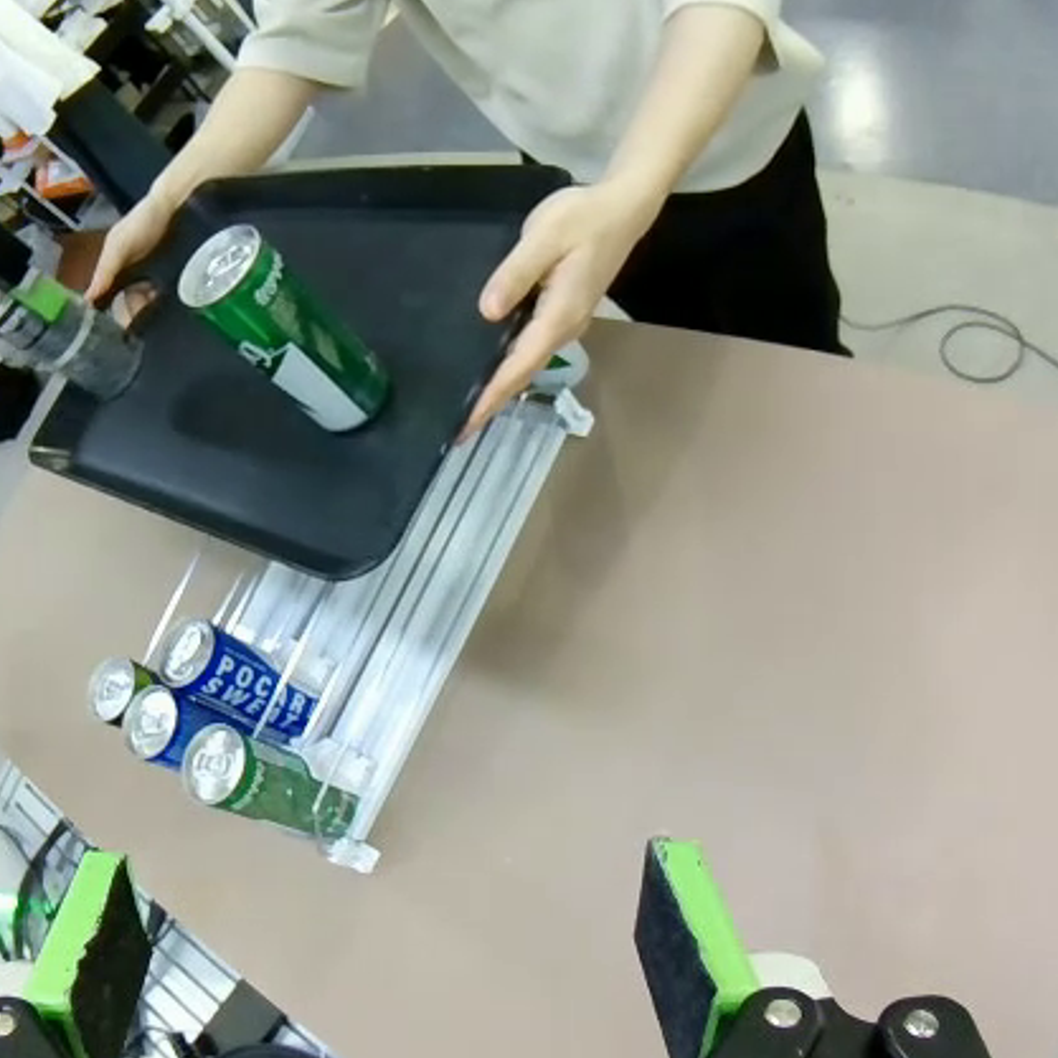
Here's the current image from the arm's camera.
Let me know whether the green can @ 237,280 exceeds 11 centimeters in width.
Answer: no
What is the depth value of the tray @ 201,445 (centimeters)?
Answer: roughly 64.4 centimeters
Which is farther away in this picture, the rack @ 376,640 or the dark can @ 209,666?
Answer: the rack
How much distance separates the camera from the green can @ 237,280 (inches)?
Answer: roughly 18.2 inches
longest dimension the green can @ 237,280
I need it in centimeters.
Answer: roughly 14.3 centimeters
